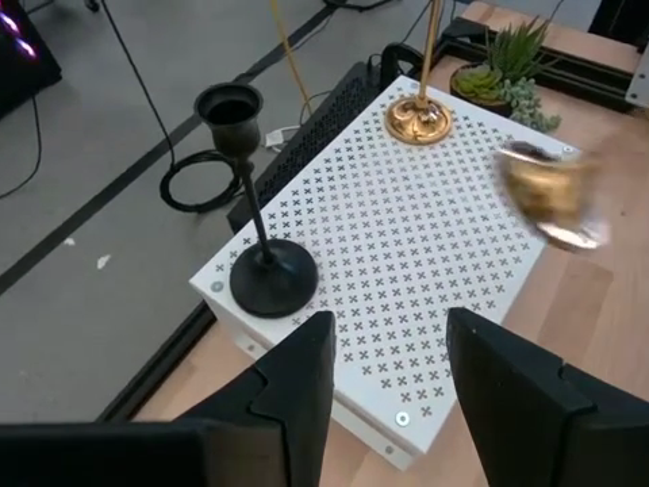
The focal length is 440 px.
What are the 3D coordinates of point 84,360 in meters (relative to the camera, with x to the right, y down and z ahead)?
(-0.725, 0.354, 1.348)

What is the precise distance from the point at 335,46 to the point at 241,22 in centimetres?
54.9

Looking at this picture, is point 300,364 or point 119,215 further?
point 119,215

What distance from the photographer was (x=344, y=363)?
30.9 centimetres

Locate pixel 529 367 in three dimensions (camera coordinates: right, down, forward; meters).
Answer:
(0.034, 0.021, 0.071)

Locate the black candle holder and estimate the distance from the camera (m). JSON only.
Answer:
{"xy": [258, 257], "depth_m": 0.339}

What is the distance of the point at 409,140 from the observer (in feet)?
1.385

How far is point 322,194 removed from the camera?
39.7 centimetres

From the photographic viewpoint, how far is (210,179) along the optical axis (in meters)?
1.669

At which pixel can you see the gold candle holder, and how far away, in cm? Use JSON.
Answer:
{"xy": [419, 114], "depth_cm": 42.5}

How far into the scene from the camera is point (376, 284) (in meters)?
0.343

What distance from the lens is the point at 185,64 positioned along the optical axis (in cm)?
215.2

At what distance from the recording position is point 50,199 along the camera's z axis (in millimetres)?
1714

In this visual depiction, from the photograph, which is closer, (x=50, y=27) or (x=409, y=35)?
(x=409, y=35)

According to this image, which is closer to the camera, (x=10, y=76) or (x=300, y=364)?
(x=300, y=364)

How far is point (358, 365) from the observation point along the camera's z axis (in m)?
0.307

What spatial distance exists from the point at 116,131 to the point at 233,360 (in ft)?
5.767

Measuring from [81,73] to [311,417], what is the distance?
2.528 metres

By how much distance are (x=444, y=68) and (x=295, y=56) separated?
63.99 inches
